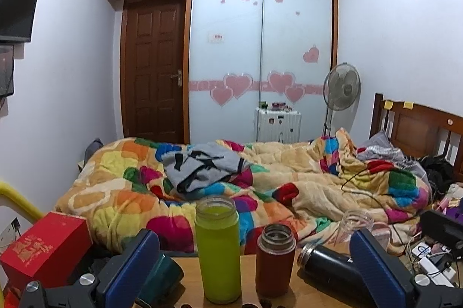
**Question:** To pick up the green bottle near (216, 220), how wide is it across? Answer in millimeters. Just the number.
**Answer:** 60

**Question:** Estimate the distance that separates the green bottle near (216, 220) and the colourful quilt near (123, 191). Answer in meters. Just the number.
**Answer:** 0.515

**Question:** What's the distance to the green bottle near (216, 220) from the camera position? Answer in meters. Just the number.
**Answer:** 0.285

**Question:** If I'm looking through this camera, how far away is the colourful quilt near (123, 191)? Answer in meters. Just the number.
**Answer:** 0.643

